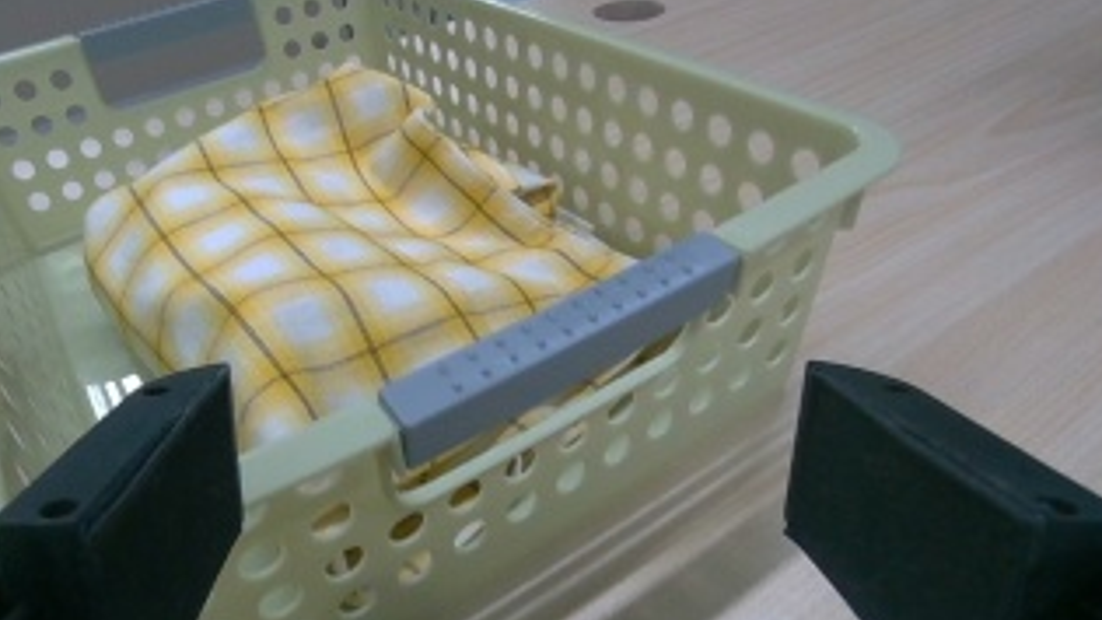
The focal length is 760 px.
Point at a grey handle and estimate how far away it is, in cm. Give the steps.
Location: (474, 390)
Edges: (549, 309), (582, 379)
Size in pixels = √((582 − 549)² + (379 − 309)²) = 77 px
True size ≈ 1.4 cm
Depth = focal length × true size ÷ size in pixels = 760 × 1.4 ÷ 77 = 13.8 cm
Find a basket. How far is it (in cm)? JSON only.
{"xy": [715, 169], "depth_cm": 23.2}
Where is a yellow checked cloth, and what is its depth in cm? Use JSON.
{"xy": [327, 243], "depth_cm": 24.2}
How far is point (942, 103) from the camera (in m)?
0.37
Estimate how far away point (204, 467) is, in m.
0.09
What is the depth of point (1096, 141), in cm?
32.8
